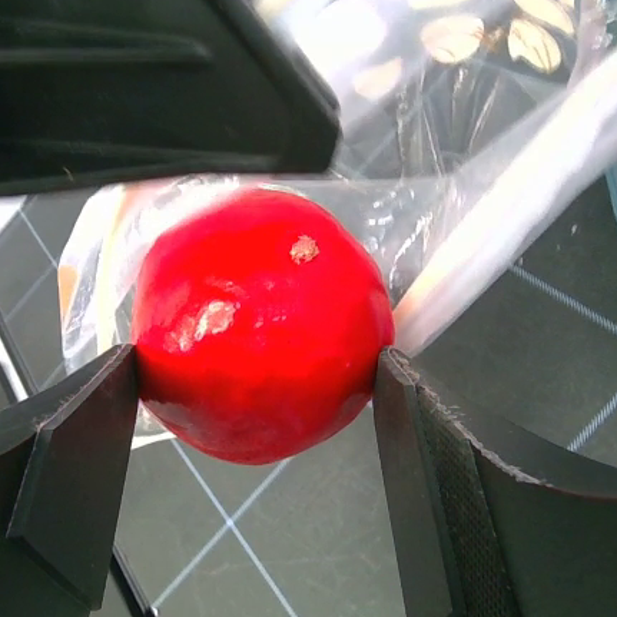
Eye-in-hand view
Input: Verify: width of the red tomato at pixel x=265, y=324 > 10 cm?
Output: no
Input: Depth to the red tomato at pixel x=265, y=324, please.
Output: 13.0 cm
